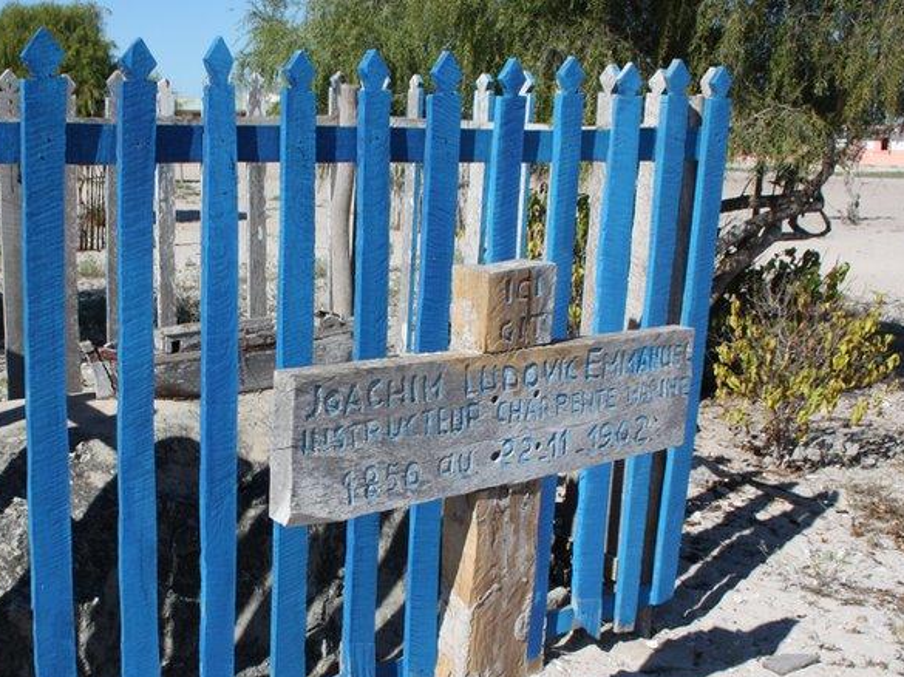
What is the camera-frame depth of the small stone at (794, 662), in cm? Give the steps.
Edge pixels: (762, 667), (820, 658)
Physical span parallel to the image plane: about 22.1 cm
Apparent span = sqrt((820 - 762)^2 + (667 - 658)^2) = 59 px
Focal length: about 1170 px
Distance from the camera = focal length * physical span / apparent span = 1170 * 22.1 / 59 = 438.3 cm
